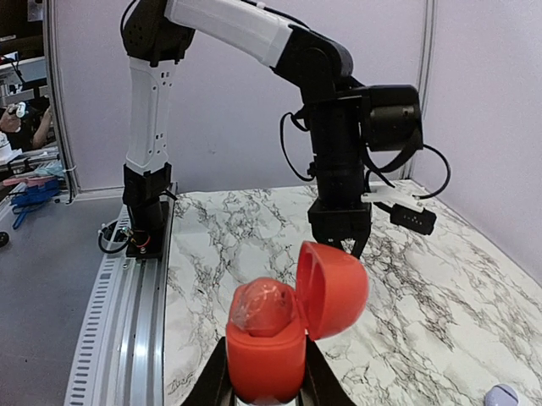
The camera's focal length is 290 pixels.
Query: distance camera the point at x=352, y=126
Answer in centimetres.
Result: From the viewpoint of this photo, the point at x=352, y=126 is 29.3 cm away.
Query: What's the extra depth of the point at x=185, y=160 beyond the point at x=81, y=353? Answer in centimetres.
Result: Along the optical axis, the point at x=185, y=160 lies beyond the point at x=81, y=353 by 44.2 cm.
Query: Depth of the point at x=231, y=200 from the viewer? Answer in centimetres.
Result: The camera sees the point at x=231, y=200 at a depth of 69.1 cm.
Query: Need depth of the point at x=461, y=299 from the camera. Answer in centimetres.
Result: Relative to the camera, the point at x=461, y=299 sits at a depth of 39.8 cm.
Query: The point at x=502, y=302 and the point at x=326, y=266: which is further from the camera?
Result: Out of the point at x=502, y=302 and the point at x=326, y=266, the one further from the camera is the point at x=502, y=302.
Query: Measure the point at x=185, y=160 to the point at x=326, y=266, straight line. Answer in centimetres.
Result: The direct distance between the point at x=185, y=160 and the point at x=326, y=266 works out to 71.7 cm.
